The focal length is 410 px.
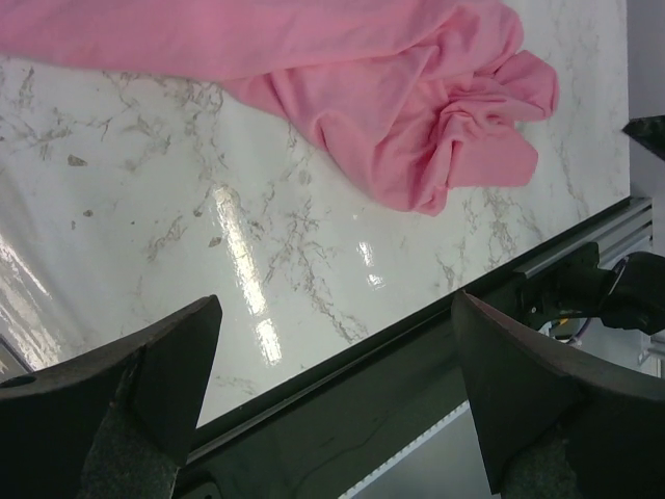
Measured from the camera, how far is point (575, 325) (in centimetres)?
61.6

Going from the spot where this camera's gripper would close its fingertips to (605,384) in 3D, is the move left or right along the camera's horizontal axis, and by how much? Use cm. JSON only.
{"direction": "right", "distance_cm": 4.6}

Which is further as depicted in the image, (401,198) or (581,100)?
(581,100)

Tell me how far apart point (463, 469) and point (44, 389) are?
0.563m

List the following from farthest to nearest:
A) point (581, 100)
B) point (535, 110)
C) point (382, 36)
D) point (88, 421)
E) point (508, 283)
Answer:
1. point (581, 100)
2. point (508, 283)
3. point (535, 110)
4. point (382, 36)
5. point (88, 421)

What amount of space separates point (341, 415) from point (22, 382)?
0.358m

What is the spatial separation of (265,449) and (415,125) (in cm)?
33.1

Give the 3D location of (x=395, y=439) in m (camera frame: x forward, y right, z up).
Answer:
(0.440, 0.062, -0.204)

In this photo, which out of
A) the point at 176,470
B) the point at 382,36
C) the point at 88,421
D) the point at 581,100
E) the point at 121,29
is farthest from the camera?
the point at 581,100

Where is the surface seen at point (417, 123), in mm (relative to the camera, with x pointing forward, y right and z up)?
(397, 77, 125)

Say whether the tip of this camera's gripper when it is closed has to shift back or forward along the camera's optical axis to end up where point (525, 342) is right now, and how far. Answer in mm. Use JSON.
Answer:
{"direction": "back", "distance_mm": 55}

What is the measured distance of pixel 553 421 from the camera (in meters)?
0.079

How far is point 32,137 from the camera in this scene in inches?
9.69

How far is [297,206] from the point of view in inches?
13.72

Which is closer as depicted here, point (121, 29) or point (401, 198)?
point (121, 29)

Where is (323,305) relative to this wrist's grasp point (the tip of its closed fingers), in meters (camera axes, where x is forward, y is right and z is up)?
(0.226, -0.012, -0.031)

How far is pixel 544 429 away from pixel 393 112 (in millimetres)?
337

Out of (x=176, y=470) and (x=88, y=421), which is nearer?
(x=88, y=421)

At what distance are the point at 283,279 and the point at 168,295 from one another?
0.305 ft

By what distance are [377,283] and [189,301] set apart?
0.181m

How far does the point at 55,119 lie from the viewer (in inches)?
9.88

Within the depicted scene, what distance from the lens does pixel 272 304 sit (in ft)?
1.139

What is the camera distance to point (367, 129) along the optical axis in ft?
1.191

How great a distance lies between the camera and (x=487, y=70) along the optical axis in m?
0.425

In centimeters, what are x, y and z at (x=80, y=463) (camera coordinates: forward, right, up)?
(6.9, -4.4, -3.6)

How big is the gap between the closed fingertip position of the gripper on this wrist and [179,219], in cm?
19.3

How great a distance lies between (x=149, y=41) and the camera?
0.273 metres
